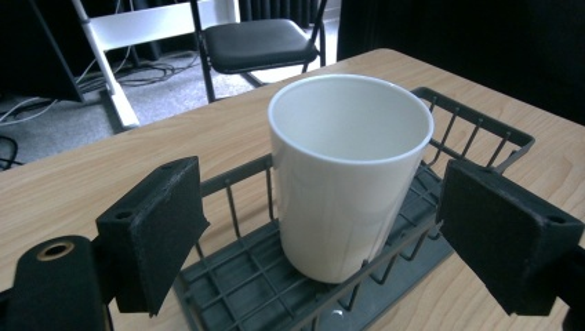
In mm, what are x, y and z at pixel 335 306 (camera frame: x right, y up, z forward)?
(29, -95, 201)

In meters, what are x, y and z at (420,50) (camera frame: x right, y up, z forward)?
(0.578, 0.524, 1.351)

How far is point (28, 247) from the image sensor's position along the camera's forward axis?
253 mm

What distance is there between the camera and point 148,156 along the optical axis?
0.342 m

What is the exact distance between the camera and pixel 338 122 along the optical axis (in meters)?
0.181

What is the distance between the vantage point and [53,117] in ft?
5.006

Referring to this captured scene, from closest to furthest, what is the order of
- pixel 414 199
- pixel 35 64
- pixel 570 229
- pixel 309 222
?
pixel 570 229, pixel 309 222, pixel 414 199, pixel 35 64

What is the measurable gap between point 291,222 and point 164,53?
7.260 feet

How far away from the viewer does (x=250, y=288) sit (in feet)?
0.619

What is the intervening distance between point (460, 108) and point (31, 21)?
1.549 metres

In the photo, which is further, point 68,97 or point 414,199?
point 68,97

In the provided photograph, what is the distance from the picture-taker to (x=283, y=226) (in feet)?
0.570

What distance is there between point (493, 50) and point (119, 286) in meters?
1.368

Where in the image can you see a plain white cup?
(345, 171)

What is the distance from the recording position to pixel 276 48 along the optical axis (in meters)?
1.008

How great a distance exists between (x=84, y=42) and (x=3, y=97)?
559 millimetres

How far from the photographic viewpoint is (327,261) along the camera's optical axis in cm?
16.4

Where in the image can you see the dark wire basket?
(476, 130)

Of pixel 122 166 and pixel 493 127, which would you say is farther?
pixel 122 166
